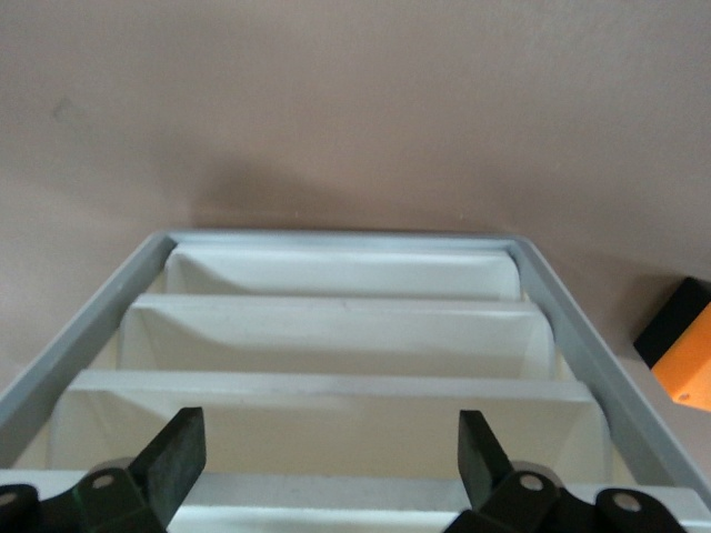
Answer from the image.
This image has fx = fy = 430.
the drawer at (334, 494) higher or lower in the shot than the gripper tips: lower
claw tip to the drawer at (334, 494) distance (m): 0.024
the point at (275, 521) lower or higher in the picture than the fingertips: lower
